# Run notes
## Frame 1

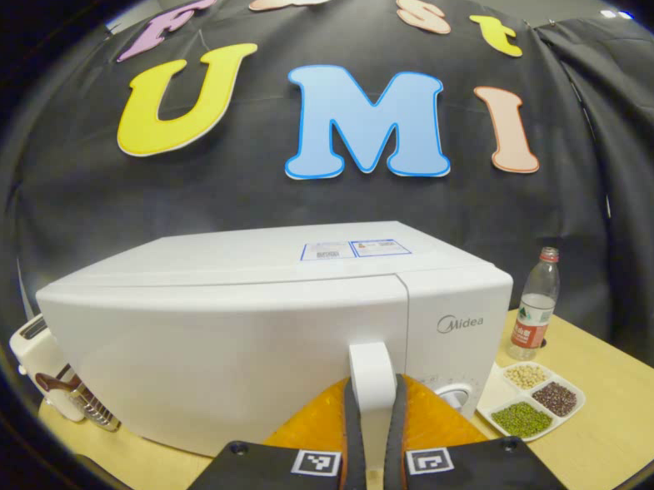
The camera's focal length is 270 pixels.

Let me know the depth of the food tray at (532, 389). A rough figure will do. The camera is 0.25m from the food tray at (532, 389).
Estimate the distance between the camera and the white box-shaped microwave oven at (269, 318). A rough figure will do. 0.13m, roughly.
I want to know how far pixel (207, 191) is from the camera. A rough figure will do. Maybe 0.50m.
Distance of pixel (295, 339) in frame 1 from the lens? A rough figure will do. I'd say 0.14m.
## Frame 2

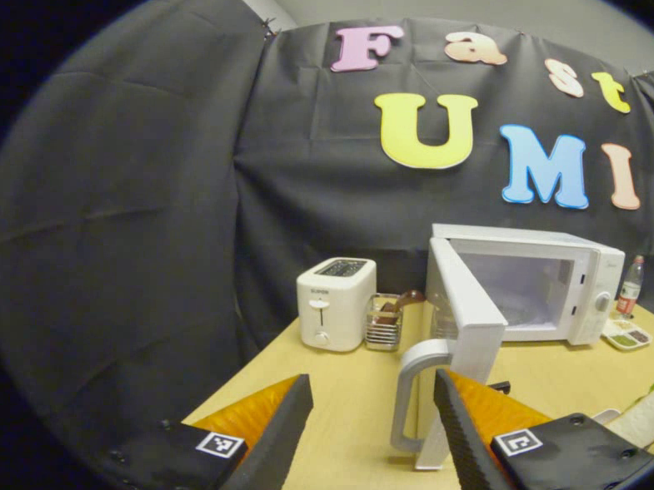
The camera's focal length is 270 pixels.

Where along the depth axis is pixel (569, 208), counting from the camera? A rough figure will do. Its depth is about 0.63m.
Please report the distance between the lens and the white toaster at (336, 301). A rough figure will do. The white toaster at (336, 301) sits about 0.50m away.
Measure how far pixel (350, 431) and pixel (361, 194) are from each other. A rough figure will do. 0.73m
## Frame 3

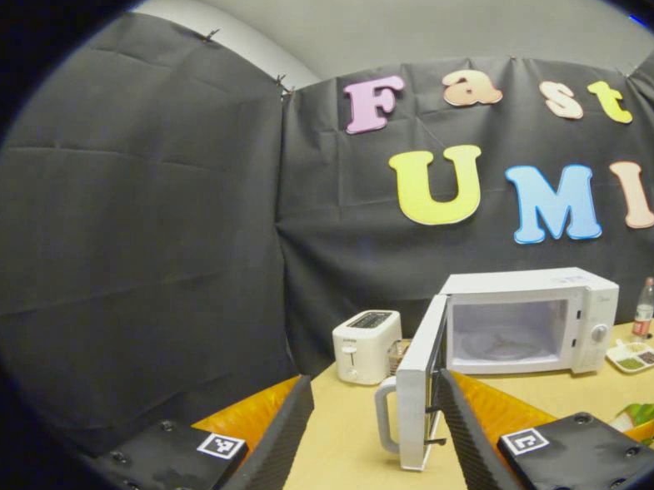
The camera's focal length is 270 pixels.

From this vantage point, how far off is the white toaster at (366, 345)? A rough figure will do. It's about 0.59m away.
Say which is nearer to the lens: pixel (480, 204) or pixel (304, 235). The closer one is pixel (480, 204).
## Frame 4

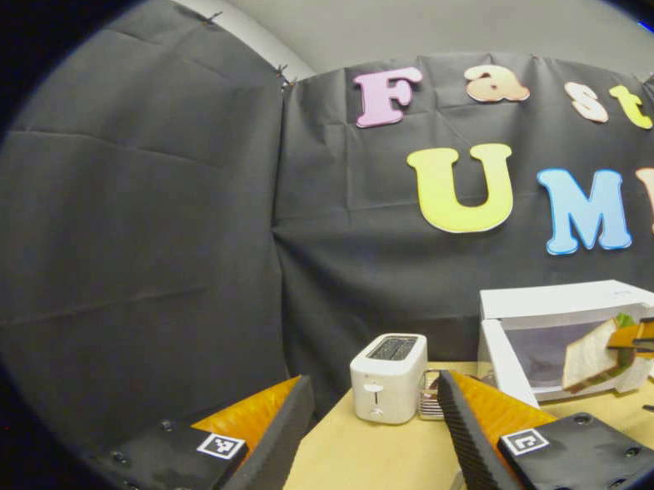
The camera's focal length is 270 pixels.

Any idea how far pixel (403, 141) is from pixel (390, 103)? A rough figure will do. My estimate is 0.24m.
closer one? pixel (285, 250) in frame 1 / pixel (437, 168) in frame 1 I'd say pixel (285, 250) in frame 1.
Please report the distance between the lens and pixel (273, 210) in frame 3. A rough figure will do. I'd estimate 1.10m.
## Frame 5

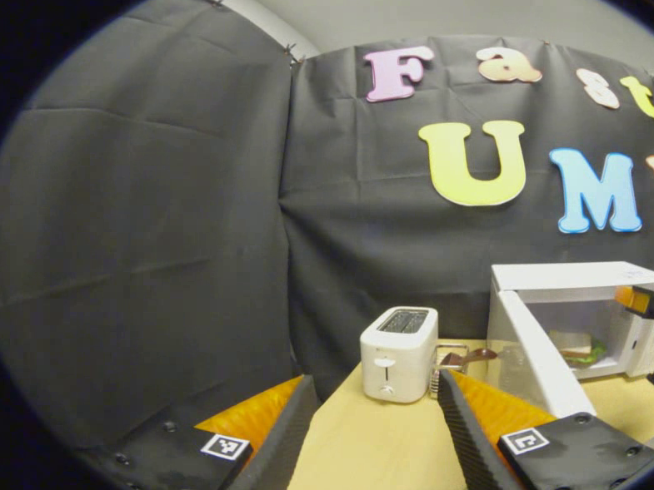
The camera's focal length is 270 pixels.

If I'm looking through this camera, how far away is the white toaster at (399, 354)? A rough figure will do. Close to 0.43m.
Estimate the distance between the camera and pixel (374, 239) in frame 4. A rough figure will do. It's about 0.85m away.
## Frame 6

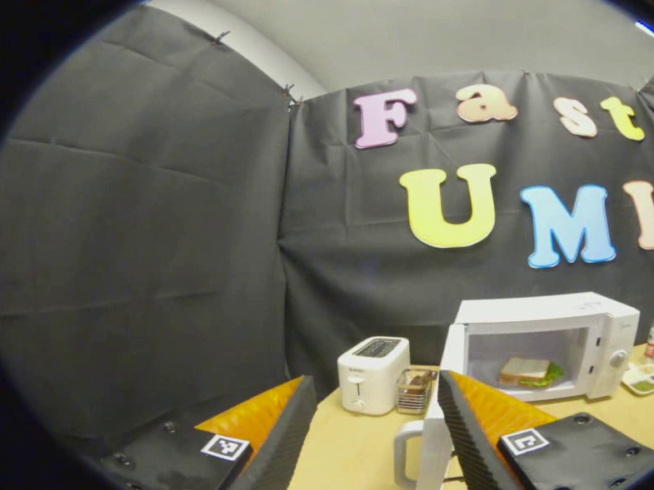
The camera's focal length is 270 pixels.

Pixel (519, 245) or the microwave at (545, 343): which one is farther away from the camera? Looks like pixel (519, 245).
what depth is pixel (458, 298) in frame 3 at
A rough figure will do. I'd estimate 0.51m.
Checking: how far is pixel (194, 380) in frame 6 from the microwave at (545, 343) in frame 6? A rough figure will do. That's roughly 0.99m.
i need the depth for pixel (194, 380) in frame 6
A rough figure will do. Somewhere near 0.63m.
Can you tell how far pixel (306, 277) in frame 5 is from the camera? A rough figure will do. It's roughly 0.92m from the lens.
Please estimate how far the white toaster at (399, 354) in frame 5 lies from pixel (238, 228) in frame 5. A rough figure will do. Roughly 0.58m in a straight line.
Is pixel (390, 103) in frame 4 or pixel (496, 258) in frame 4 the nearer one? Should be pixel (496, 258) in frame 4.
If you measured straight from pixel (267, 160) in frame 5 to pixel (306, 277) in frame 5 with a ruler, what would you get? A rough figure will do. I'd say 0.48m.
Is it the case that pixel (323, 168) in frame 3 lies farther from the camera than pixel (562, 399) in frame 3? Yes.
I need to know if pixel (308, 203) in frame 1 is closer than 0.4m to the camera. No.
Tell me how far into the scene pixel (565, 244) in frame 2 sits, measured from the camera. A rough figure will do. Depth: 0.37m.
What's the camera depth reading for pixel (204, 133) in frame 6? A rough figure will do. 0.81m or so.
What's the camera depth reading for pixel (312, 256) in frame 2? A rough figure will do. It's about 0.90m away.
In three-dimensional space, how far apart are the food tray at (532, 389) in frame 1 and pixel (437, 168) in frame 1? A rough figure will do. Roughly 0.53m.
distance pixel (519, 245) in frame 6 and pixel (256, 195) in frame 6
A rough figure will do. About 0.97m, straight-line.
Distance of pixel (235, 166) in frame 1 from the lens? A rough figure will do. About 0.50m from the camera.
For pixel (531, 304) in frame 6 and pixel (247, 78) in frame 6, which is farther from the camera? I'd go with pixel (247, 78) in frame 6.
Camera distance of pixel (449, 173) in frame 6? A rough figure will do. Pixel (449, 173) in frame 6 sits about 0.87m away.
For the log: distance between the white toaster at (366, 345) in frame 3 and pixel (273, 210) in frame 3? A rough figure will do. Looks like 0.75m.
